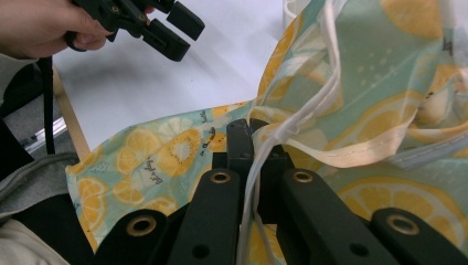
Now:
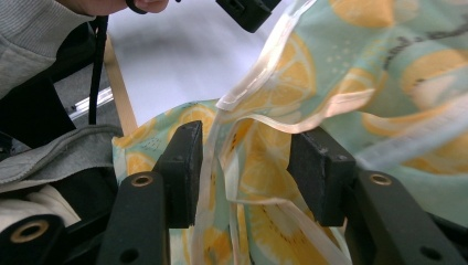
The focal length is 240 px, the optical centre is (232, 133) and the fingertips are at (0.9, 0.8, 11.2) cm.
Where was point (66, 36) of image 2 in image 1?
[11, 80]
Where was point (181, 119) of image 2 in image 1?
[126, 142]
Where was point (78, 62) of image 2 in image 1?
[27, 98]
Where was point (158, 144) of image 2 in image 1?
[106, 166]
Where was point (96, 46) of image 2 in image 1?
[44, 82]
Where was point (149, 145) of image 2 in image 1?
[98, 168]
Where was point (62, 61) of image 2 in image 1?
[10, 100]
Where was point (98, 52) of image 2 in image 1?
[47, 86]
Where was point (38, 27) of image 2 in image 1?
out of view
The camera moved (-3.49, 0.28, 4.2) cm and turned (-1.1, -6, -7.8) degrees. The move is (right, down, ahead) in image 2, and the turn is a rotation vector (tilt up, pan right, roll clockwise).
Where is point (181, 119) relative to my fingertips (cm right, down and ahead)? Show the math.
Same point in image 1: (126, 142)
Lens distortion: small
Corrected for the turn = (126, 142) rotated by (1.1, 6, 7.8) degrees = (155, 125)
Parallax in x = 155 - 181 = -26 px
Pixels from centre = 155 - 232 = -77 px
Depth = (focal length · move right - pixels from centre · move ahead) / parallax = (240 · (-3.49) - (-77) · 4.2) / (-26) = (-837.6 - (-323.4)) / (-26) = -514.2 / (-26) = 19.8 cm
Right of the camera = (x - centre x) · depth / focal length = (181 - 232) · 19.8 / 240 = -4.2 cm
Down from the camera = (y - centre y) · depth / focal length = (119 - 133) · 19.8 / 240 = -1.2 cm
Offset = (right, down, depth) - fingertips = (-4.2, -1.2, 19.8) - (0.9, 0.8, 11.2) = (-5.1, -2.0, 8.6) cm
Between the fingers? no
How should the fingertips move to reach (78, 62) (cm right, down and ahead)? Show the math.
Same point in image 1: (27, 98)
Lens distortion: small, but there's too little parallax to triangulate reliably
Depth ≈ 26.8 cm
Right of the camera ≈ -17.4 cm
Down from the camera ≈ -8.0 cm
Offset = (right, down, depth) - fingertips = (-17.4, -8.0, 26.8) - (0.9, 0.8, 11.2) = (-18.3, -8.8, 15.6) cm
Between the fingers? no
